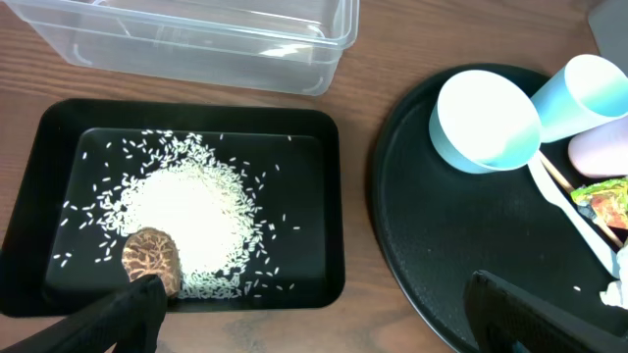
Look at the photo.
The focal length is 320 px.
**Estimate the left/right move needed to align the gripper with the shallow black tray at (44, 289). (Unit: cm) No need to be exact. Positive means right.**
-23

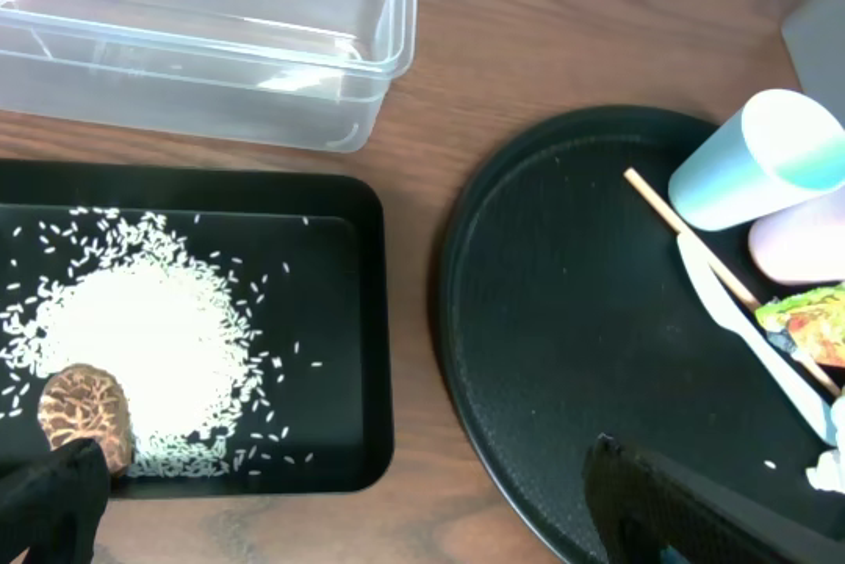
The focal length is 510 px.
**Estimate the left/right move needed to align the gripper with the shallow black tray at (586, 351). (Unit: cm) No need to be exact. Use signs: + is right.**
16

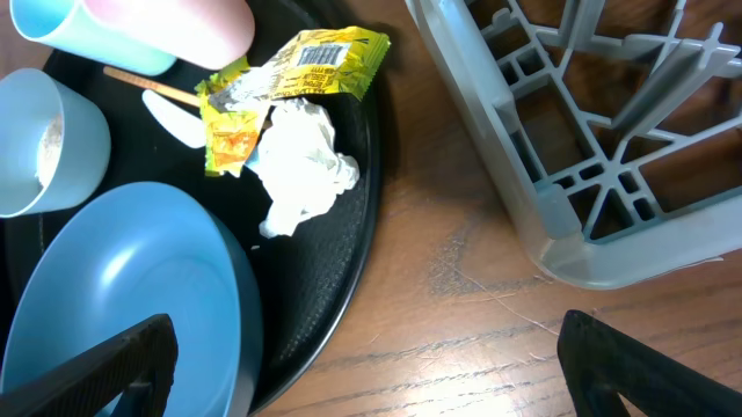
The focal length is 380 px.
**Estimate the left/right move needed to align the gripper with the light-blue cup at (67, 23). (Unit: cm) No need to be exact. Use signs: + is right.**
-18

